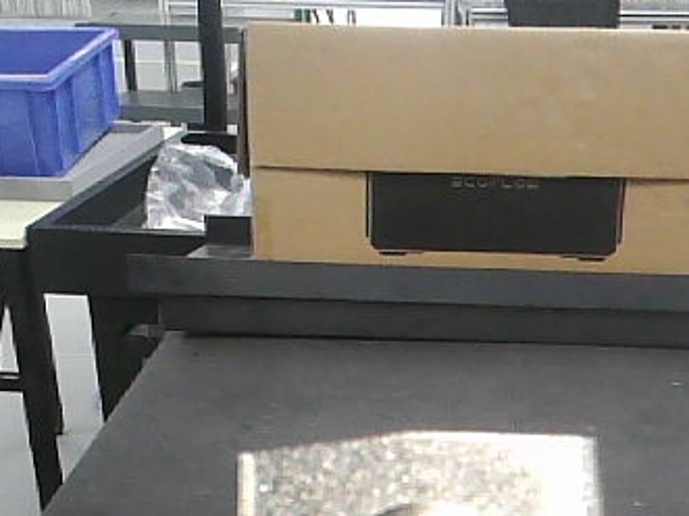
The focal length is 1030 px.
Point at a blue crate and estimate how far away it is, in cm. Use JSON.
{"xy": [23, 96], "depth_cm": 144.0}
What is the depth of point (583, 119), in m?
0.925
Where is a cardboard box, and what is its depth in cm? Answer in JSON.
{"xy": [488, 148], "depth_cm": 93.3}
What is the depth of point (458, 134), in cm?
93.0
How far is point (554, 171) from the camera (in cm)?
93.9
